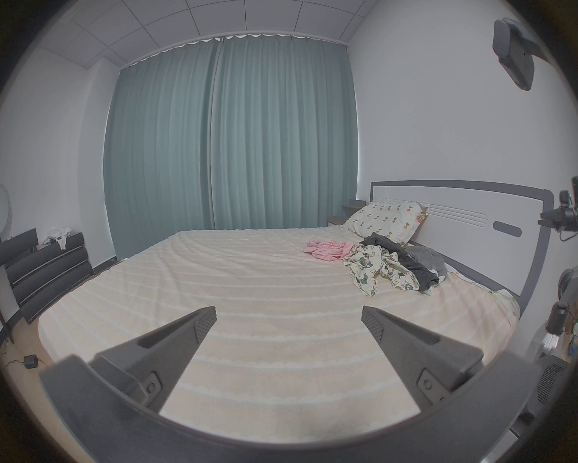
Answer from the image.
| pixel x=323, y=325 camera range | 383 mm |
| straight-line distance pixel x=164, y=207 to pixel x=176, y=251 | 1025 mm |
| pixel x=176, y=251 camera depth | 884 mm |
